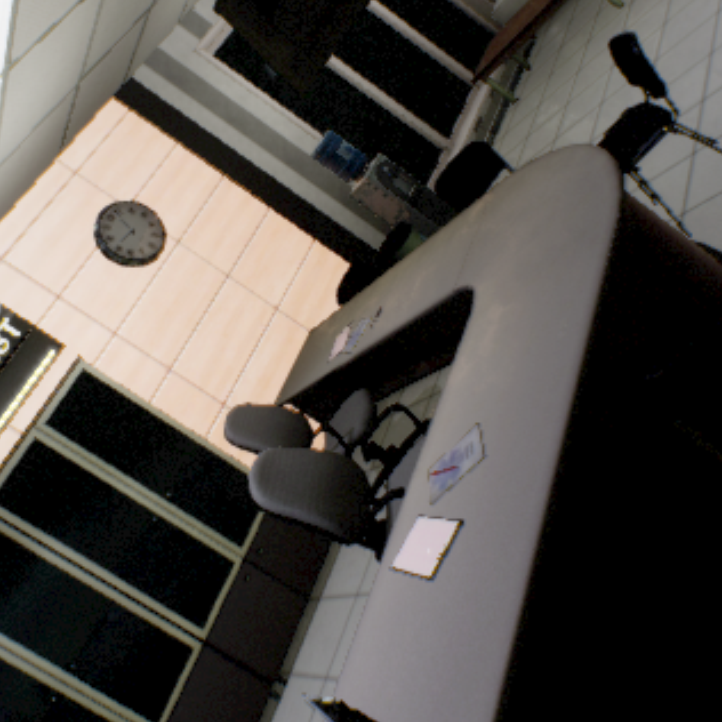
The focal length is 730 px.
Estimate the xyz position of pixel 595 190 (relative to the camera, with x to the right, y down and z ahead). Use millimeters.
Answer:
(937, -715, 3129)

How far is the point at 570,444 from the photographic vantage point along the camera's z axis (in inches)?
95.9

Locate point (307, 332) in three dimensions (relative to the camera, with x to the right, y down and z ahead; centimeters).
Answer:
(-50, -26, 624)

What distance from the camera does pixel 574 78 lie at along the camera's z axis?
6.78m

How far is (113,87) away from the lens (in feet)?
18.8

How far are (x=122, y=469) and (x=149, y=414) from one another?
0.41m

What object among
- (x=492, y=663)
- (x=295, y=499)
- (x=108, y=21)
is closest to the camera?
(x=492, y=663)

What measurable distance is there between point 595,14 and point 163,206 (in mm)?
4737

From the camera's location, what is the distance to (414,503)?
2877mm

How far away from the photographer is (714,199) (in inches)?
153

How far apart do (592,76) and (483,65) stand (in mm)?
1707

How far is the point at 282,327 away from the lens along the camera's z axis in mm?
6124

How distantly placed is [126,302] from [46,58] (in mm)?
2075

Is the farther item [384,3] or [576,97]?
[384,3]

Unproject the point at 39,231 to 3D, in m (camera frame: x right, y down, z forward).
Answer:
(-2.49, -1.00, 5.28)

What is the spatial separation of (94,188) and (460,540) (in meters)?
4.47

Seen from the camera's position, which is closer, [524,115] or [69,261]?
[69,261]

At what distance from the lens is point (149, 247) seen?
565 centimetres

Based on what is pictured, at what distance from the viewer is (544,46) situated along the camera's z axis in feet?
27.2

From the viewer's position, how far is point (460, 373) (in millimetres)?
3204

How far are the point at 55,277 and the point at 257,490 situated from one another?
295 cm

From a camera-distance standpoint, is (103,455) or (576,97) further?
(576,97)

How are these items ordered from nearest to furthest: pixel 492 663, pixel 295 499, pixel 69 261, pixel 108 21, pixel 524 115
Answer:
pixel 492 663 → pixel 295 499 → pixel 108 21 → pixel 69 261 → pixel 524 115
